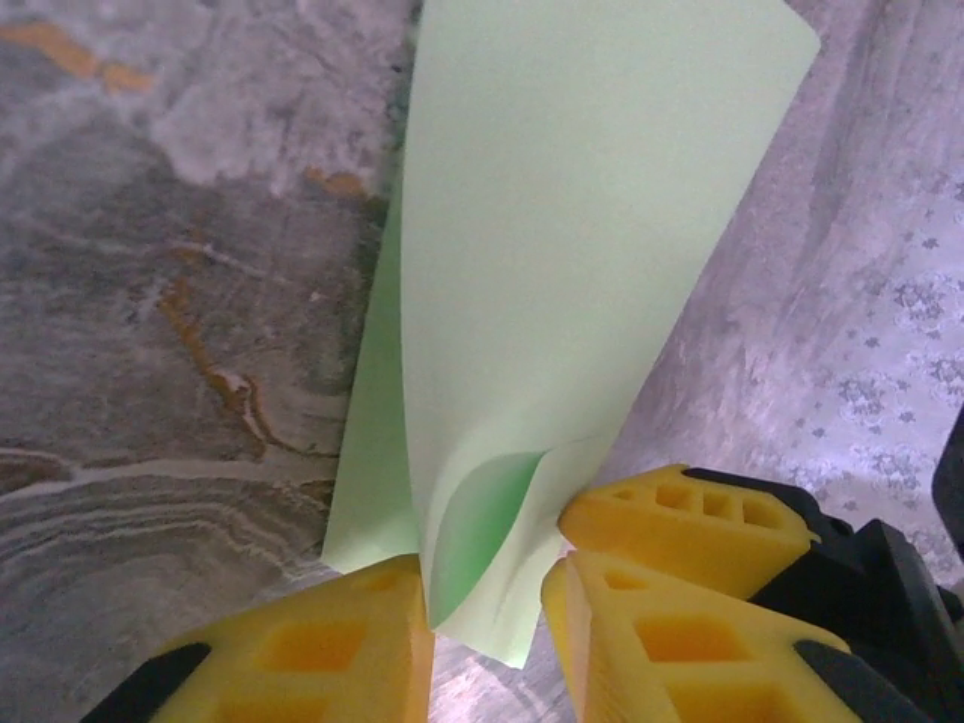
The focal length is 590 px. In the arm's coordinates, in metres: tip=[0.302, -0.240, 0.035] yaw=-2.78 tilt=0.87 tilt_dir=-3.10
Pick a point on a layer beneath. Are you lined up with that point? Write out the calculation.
Layer beneath: at (377, 475)
Where the gripper would land if lowered vertically: (424, 524)
Error right in the image ≈ -0.004 m
Error up in the image ≈ 0.014 m
Image right, in the arm's axes = (cos(yaw), sin(yaw)) = (cos(-2.78), sin(-2.78)) = (-0.935, -0.354)
Image up, in the arm's axes = (-sin(yaw), cos(yaw)) = (0.354, -0.935)
Move = error right * image right + error up * image up = -0.004 * (-0.935, -0.354) + 0.014 * (0.354, -0.935) = (0.009, -0.012) m
New position = tip + move = (0.302, -0.240) + (0.009, -0.012) = (0.311, -0.252) m
Length of the move = sqrt(0.009^2 + (-0.012)^2) = 0.015 m
Lined up (within 0.02 m)? 0.015 < 0.02, so yes
